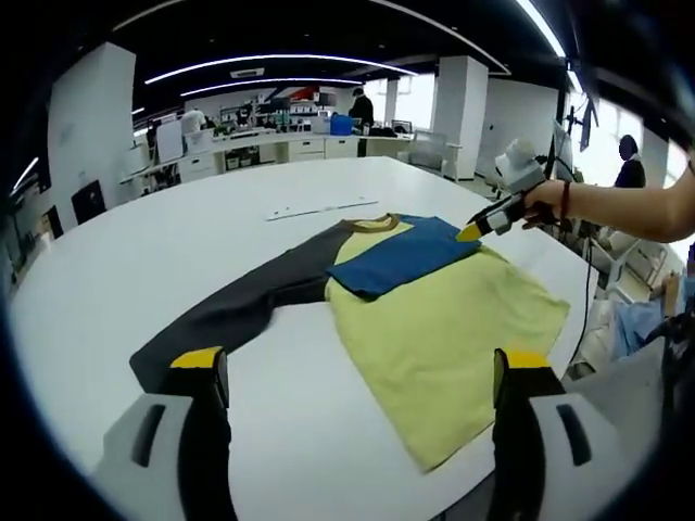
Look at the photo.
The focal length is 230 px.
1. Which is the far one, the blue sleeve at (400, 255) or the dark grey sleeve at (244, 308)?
the blue sleeve
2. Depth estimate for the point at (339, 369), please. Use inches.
about 8.7 in
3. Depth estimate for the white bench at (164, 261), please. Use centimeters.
about 34.8 cm
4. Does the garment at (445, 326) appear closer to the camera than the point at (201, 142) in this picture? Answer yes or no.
yes
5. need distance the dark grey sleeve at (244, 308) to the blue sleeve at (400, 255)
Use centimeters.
about 25.9 cm
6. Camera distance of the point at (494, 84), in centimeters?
about 319.8 cm
